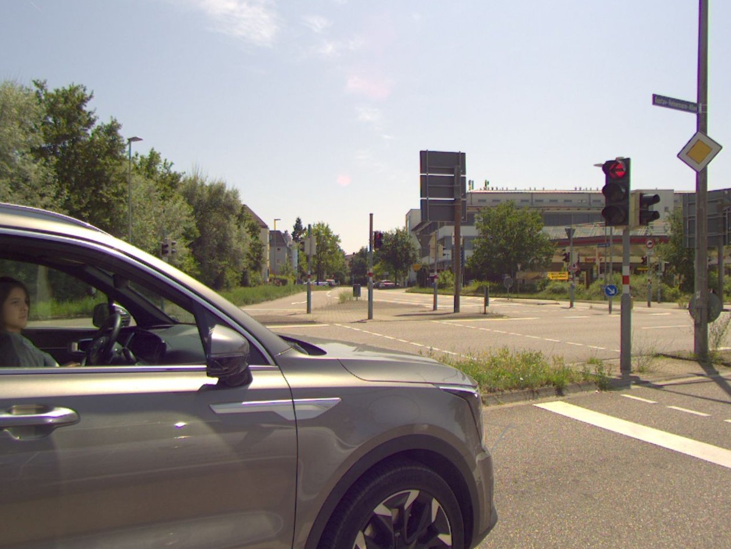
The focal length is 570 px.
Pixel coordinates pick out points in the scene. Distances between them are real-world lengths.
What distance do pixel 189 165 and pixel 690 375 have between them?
40.7 meters

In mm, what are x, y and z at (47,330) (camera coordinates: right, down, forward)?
(-1780, 301, 3058)

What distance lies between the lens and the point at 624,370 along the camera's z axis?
31.4ft

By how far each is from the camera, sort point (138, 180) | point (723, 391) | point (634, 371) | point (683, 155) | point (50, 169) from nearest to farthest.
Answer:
point (723, 391) < point (634, 371) < point (683, 155) < point (50, 169) < point (138, 180)

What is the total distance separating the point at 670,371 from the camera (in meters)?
9.70

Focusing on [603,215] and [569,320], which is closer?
[603,215]

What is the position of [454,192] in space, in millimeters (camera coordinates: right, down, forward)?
(3769, -3386, 25211)

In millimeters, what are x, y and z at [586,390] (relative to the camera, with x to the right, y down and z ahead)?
(2909, 1475, 7871)

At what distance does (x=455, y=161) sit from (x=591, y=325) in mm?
10144

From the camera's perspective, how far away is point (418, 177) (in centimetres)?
2501

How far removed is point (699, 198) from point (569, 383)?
32350 millimetres

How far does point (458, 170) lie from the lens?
84.1 feet

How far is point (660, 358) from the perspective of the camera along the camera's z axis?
10.3 metres

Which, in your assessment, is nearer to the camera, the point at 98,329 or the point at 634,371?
the point at 98,329

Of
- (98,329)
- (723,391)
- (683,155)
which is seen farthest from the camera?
(683,155)

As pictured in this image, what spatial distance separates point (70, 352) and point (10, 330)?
396 millimetres

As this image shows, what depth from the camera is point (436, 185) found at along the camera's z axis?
25.2 meters

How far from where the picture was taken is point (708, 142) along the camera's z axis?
11558 mm

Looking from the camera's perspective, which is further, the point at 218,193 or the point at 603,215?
the point at 218,193

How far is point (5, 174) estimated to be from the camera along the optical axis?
855 inches

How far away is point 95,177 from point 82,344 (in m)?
25.7

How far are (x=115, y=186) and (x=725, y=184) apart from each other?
1308 inches

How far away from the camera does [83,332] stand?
3.12 metres
